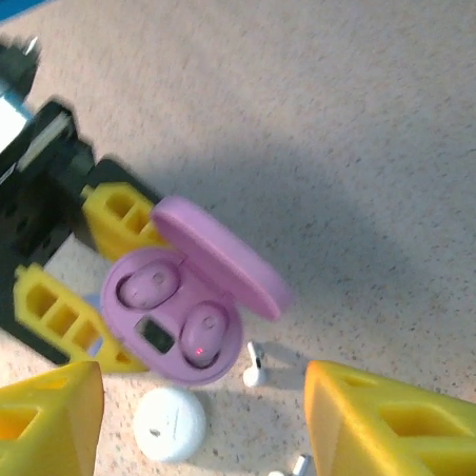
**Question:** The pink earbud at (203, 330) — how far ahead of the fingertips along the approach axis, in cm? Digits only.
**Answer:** 5

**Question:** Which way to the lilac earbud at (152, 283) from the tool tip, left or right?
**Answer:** left

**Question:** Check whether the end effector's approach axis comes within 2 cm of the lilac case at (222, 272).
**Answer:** yes

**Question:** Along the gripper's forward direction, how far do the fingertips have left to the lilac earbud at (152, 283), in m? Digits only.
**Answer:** 0.06

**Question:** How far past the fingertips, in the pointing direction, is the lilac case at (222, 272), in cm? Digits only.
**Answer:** 5

